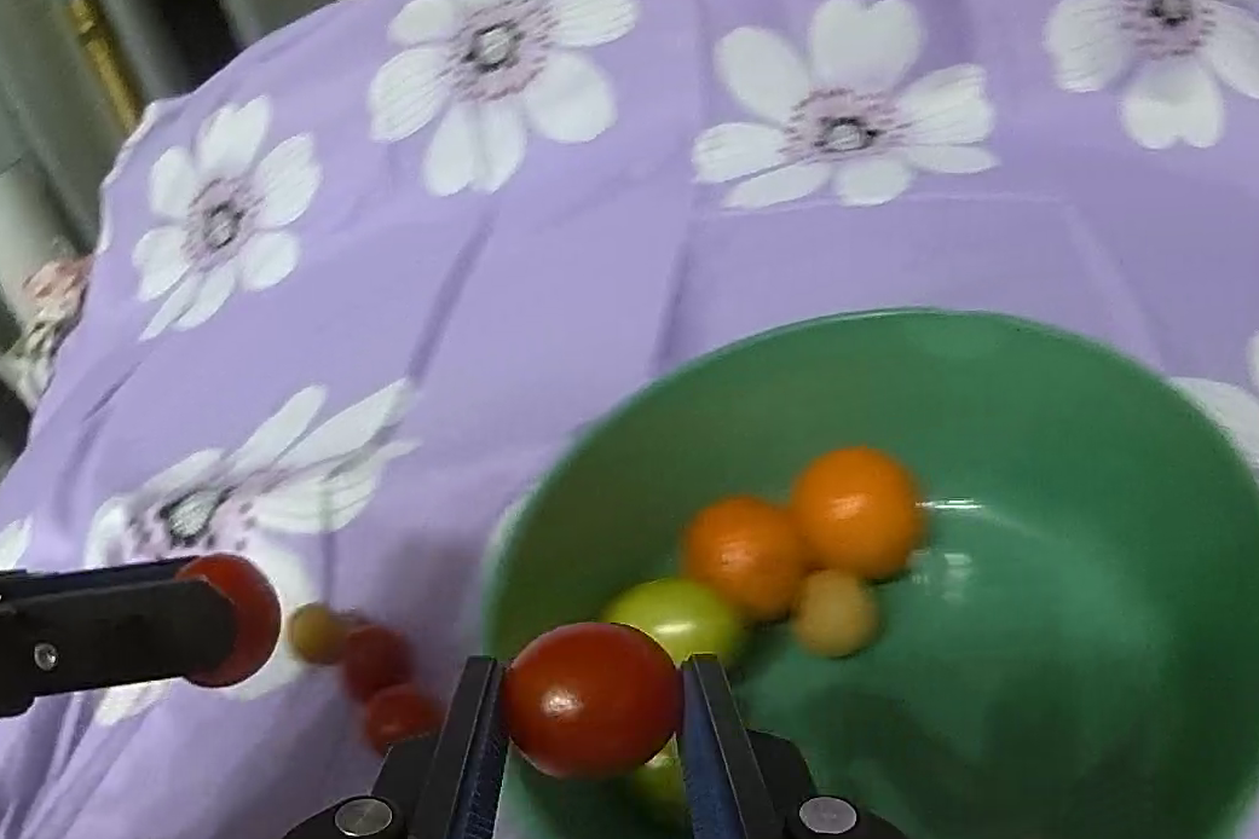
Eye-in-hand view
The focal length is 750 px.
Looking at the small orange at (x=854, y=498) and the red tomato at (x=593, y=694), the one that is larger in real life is the small orange.
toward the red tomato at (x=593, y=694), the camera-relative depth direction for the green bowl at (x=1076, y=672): closer
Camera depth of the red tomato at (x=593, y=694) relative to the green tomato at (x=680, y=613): closer.
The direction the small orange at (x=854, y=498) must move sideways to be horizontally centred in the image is left.
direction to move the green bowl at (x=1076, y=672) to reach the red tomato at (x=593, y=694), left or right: left
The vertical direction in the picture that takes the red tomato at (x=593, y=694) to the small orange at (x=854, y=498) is up.
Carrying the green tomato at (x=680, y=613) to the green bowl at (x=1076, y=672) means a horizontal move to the right in the frame.
